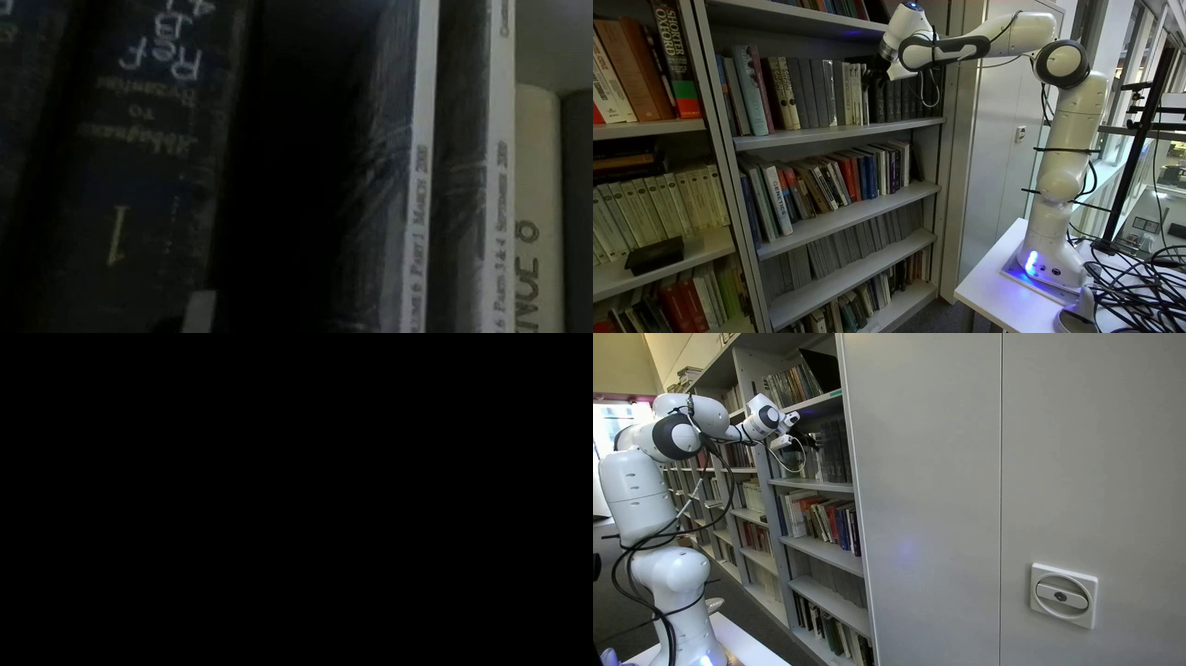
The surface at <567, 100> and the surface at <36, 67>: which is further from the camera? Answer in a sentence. Between the surface at <567, 100> and the surface at <36, 67>, the more distant from the lens is the surface at <567, 100>.
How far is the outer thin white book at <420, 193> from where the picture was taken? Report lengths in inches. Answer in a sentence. The depth of the outer thin white book at <420, 193> is 8.1in.
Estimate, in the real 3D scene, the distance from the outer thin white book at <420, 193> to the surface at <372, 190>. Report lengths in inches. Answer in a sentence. Taking depth into account, the outer thin white book at <420, 193> and the surface at <372, 190> are 1.5in apart.
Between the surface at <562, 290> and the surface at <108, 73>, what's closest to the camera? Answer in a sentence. Depth-wise, of the surface at <562, 290> and the surface at <108, 73>, the nearer is the surface at <108, 73>.
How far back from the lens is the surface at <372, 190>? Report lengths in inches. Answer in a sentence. Seen from the camera, the surface at <372, 190> lies at a depth of 9.6in.
